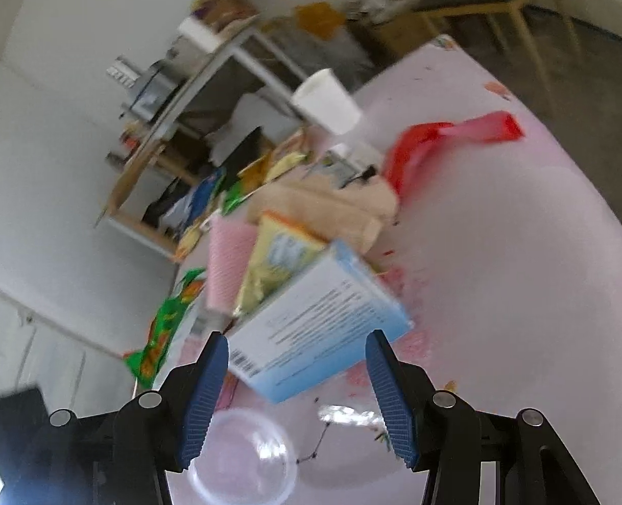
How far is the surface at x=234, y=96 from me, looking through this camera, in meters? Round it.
1.80 m
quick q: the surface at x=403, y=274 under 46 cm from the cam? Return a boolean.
True
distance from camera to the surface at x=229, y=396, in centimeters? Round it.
29 cm
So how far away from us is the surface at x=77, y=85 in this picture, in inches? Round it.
72 in
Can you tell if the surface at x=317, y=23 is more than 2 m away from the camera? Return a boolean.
False
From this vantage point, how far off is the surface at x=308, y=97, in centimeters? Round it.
37 cm
